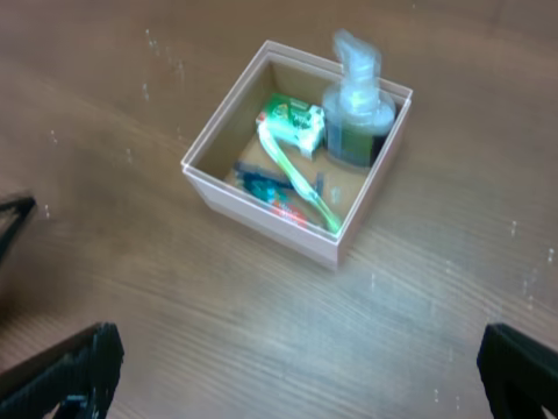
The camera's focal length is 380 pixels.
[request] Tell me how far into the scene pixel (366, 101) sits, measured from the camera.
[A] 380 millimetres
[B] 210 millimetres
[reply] A
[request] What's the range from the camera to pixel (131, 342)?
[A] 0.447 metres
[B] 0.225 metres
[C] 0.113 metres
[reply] A
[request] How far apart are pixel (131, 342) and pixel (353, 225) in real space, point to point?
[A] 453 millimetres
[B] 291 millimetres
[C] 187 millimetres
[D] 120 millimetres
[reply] B
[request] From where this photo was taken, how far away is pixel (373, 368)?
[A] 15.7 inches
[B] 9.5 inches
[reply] A
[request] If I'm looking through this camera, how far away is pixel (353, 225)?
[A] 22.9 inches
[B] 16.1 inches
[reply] B
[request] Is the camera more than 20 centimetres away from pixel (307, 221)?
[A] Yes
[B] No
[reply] A
